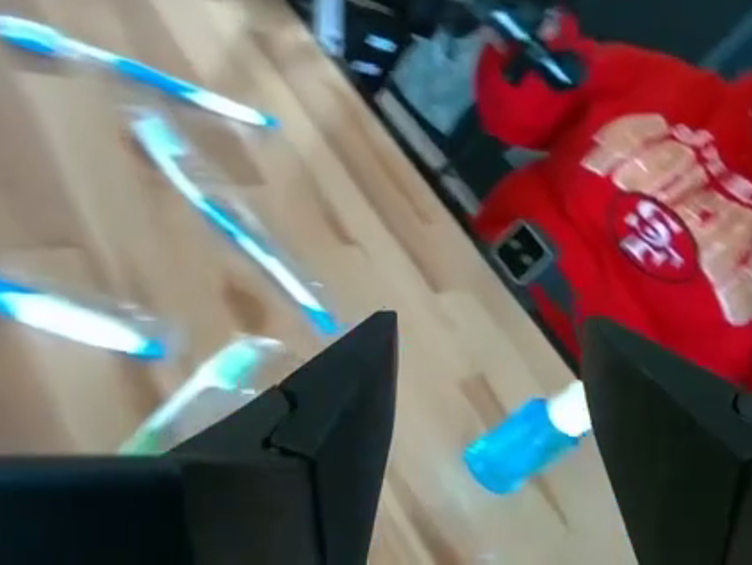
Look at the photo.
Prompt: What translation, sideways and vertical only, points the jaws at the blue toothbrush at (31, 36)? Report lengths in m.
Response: left: 0.281 and up: 0.059

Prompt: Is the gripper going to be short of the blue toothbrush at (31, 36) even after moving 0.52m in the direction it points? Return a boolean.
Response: false

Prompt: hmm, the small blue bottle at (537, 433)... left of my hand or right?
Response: right

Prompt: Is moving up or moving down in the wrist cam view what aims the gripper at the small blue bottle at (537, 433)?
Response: down

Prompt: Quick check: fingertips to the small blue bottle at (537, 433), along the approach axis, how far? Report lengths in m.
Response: 0.171

